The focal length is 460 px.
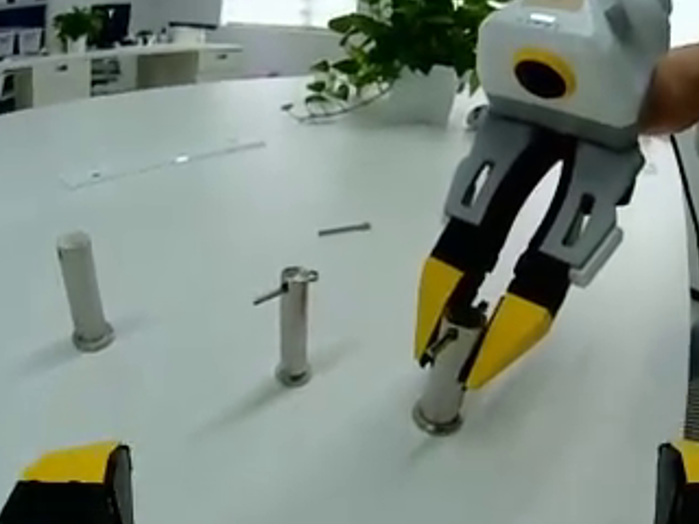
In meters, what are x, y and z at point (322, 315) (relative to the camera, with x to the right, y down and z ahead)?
(-0.017, 0.034, 0.291)

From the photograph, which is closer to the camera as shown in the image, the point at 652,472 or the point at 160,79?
the point at 652,472

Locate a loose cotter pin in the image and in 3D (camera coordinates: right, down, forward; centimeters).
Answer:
[341, 230], at (-0.7, -2.8, 40.3)

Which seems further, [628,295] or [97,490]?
[628,295]

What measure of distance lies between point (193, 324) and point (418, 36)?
74.2cm

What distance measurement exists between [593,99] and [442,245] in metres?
0.095

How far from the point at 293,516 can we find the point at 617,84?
0.212 meters

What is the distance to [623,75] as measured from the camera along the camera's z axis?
14.3cm

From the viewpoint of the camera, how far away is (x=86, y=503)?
0.072 meters

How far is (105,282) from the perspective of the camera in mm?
292

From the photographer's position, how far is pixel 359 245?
38.3cm

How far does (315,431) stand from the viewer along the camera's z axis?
0.207m

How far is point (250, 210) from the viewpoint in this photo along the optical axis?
0.422m

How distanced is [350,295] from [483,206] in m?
0.134

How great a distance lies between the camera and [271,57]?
11.296 feet

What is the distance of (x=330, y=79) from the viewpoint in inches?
31.84

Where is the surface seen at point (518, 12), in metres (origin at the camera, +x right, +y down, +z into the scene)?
(0.064, -0.097, 0.151)
